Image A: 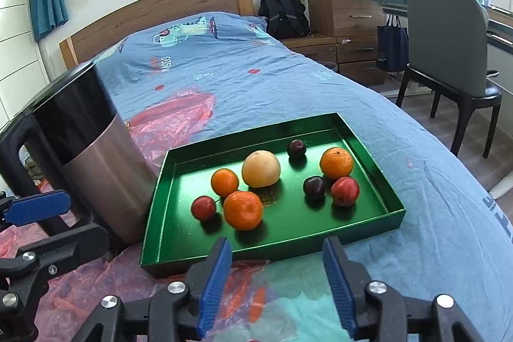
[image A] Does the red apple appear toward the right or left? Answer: Right
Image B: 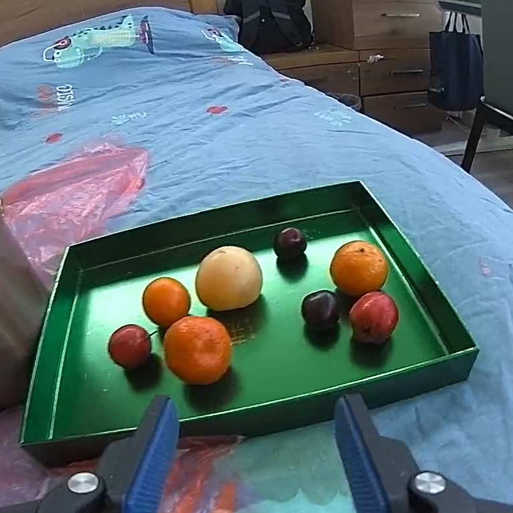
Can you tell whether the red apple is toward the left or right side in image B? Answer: Right
